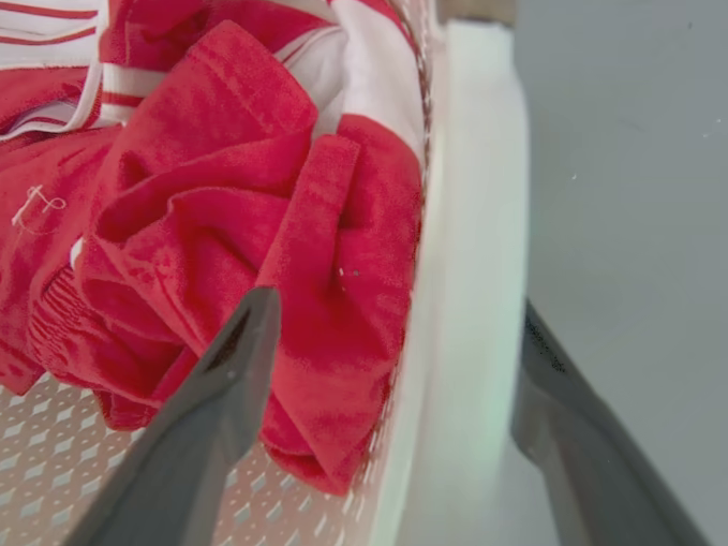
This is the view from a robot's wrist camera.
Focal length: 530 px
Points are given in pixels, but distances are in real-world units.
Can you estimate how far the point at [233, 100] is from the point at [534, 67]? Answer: 11.8 centimeters
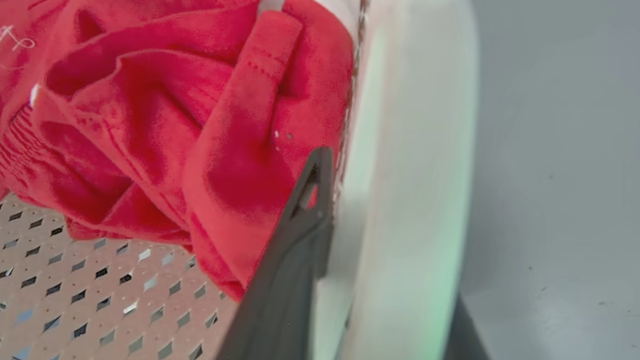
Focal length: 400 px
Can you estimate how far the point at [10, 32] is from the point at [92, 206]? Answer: 8.6 centimeters
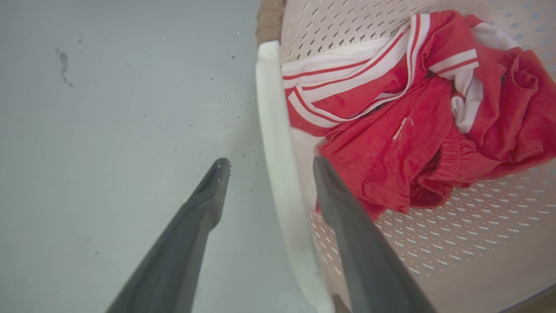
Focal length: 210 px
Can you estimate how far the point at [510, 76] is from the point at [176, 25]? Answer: 35.0 centimeters
